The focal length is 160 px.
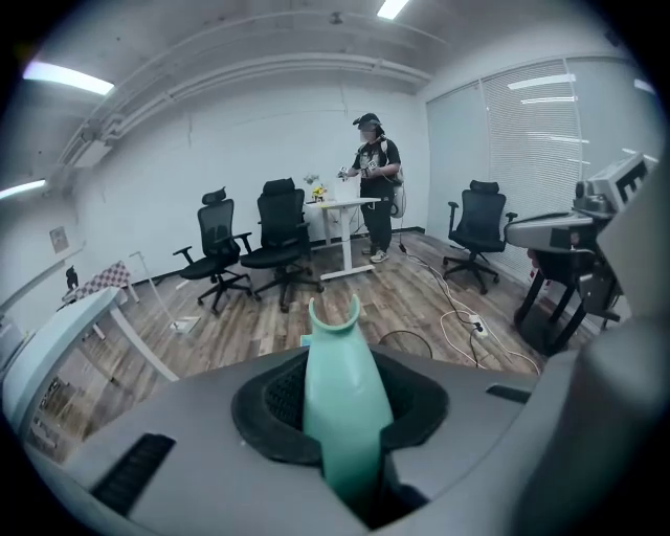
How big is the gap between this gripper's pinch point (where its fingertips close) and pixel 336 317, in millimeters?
1082

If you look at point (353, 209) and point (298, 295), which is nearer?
point (298, 295)

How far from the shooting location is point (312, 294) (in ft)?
4.669

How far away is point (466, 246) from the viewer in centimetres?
118.0

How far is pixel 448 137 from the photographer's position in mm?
1614

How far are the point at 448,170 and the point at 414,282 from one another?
1884 millimetres

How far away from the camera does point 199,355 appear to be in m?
0.849

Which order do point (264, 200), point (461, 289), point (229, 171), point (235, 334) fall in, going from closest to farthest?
point (235, 334) → point (461, 289) → point (264, 200) → point (229, 171)

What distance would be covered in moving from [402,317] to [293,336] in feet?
2.570

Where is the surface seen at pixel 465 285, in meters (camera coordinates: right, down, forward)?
(1.256, 0.174, 1.285)

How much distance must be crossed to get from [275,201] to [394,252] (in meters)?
1.590

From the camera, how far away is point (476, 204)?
4.469 ft

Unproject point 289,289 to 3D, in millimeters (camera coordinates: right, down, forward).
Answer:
(-468, 221, 1534)

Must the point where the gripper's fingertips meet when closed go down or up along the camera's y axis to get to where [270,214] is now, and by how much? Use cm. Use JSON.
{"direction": "up", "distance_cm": 59.6}

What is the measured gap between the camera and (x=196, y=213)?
1.926 meters

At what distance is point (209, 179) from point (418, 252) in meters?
3.200

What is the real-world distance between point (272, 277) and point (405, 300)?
4.702 feet

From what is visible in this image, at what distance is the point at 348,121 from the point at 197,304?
317.7 cm

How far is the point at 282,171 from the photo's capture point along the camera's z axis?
6.665ft

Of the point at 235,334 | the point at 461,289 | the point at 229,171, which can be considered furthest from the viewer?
the point at 229,171

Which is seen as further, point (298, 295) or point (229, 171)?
point (229, 171)

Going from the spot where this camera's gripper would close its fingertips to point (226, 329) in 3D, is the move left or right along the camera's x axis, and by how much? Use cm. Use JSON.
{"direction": "left", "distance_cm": 90.1}

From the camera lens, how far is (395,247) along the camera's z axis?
2.216m

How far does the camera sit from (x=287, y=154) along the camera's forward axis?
76.54 inches

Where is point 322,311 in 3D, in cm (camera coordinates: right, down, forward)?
(-10.5, 34.8, 121.7)

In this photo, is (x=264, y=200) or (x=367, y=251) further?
(x=367, y=251)

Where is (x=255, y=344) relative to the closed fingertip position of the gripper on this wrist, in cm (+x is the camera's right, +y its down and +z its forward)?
(-56.2, 48.3, 84.9)
